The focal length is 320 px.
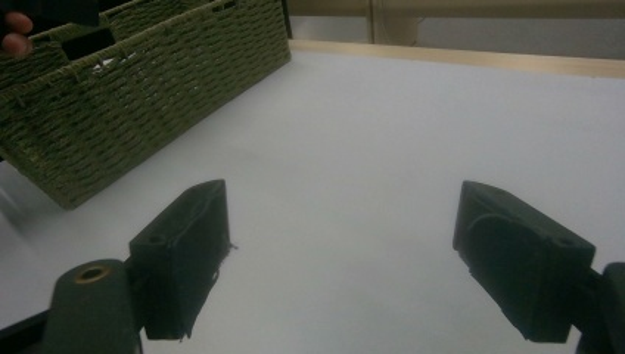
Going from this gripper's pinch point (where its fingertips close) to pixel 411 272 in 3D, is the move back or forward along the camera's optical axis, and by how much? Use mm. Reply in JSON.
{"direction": "forward", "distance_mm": 99}

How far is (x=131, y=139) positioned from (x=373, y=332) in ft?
1.051

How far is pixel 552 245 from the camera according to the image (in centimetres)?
6.2

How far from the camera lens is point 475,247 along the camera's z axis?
8.5 centimetres

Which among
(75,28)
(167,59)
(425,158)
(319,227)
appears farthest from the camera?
(75,28)

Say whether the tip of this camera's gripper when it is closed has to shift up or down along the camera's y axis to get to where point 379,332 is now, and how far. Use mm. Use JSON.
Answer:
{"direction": "down", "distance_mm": 82}

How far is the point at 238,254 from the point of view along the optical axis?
247mm

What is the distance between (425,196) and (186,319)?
0.221 metres

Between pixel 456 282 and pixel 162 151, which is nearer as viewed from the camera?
pixel 456 282

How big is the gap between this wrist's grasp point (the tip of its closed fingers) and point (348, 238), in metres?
0.134

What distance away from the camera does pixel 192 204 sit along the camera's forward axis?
84 millimetres

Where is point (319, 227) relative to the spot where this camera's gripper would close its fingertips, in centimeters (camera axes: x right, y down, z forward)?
(-0.3, 3.1, 13.9)

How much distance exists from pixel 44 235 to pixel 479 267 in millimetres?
372

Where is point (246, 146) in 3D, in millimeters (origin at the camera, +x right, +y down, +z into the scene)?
(-71, -35, 354)

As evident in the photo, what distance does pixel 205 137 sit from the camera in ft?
1.261

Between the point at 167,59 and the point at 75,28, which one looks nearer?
the point at 167,59

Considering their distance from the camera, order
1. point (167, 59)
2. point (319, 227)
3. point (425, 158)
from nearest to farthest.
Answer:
1. point (319, 227)
2. point (425, 158)
3. point (167, 59)

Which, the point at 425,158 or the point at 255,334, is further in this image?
the point at 425,158

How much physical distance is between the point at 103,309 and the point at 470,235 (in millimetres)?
85

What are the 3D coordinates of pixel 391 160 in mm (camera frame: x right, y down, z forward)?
(74, -17, 297)

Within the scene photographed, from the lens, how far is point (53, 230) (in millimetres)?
306

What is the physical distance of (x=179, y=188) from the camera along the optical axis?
322 millimetres

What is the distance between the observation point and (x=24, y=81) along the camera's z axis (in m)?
0.442

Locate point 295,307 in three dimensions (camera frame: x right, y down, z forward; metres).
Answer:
(-0.010, 0.084, 0.206)

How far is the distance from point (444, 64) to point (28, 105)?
45.7cm

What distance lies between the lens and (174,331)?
71mm

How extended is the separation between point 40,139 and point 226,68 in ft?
0.728
